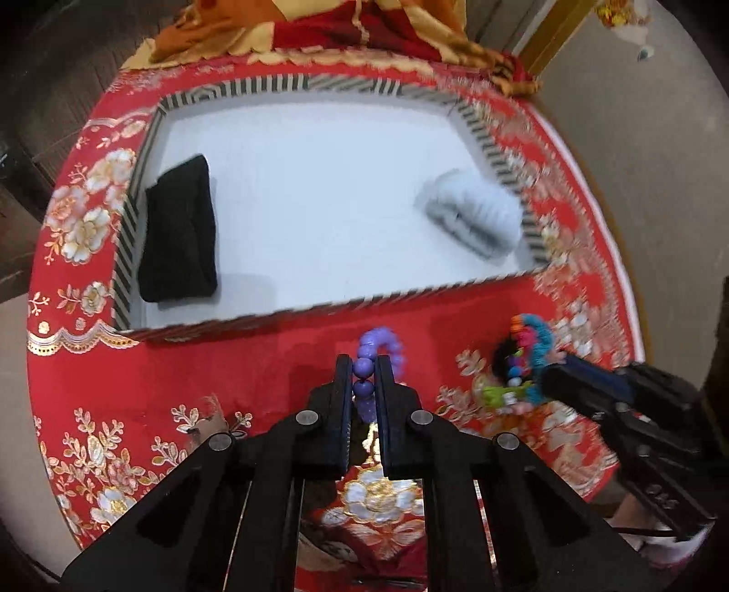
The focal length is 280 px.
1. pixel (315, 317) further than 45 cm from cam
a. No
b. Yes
a. No
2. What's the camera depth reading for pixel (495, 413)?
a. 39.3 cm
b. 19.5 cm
b. 19.5 cm
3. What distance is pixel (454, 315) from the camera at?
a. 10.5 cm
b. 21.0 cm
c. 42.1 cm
b. 21.0 cm
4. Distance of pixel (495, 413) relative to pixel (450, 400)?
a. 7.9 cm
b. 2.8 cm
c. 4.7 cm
c. 4.7 cm
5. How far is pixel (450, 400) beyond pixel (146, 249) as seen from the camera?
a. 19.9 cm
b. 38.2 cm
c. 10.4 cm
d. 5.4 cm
d. 5.4 cm
